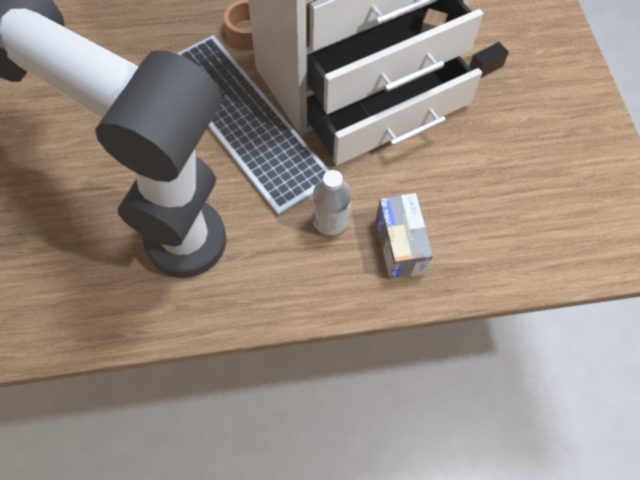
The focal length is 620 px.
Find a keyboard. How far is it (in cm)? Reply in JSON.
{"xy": [257, 132], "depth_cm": 120.5}
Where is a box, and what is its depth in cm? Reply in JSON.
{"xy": [403, 236], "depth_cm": 104.2}
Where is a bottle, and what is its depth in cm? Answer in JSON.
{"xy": [331, 205], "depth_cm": 102.5}
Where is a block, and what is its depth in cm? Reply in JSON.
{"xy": [489, 59], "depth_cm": 125.6}
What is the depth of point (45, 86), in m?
1.27
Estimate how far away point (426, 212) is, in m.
1.15
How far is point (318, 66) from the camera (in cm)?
104.6
